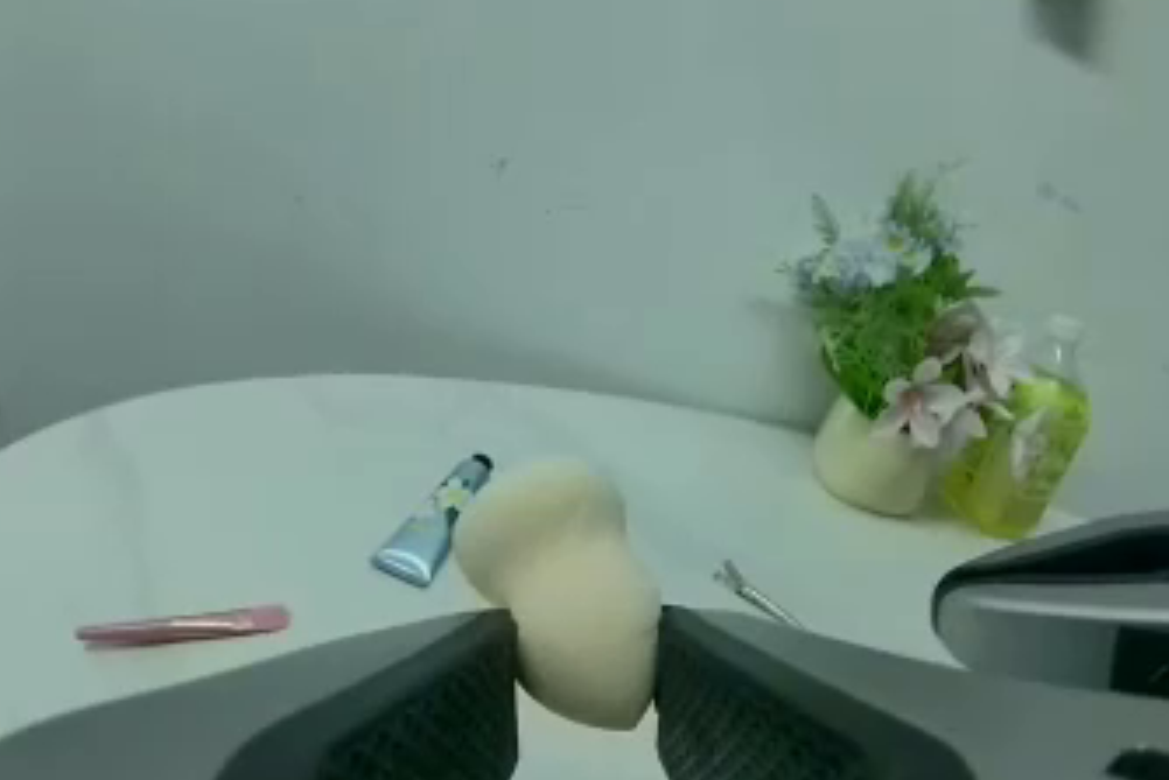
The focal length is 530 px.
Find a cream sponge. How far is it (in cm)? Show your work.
Position in the image: (544, 554)
Edges: (508, 475), (639, 715)
Span in pixels = sqrt((639 - 508)^2 + (715 - 475)^2) = 273 px
Physical span: about 4.9 cm
Distance = focal length * physical span / span in pixels = 530 * 4.9 / 273 = 9.5 cm
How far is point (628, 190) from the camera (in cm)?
52.3
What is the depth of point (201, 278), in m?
0.64
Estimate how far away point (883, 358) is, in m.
0.39
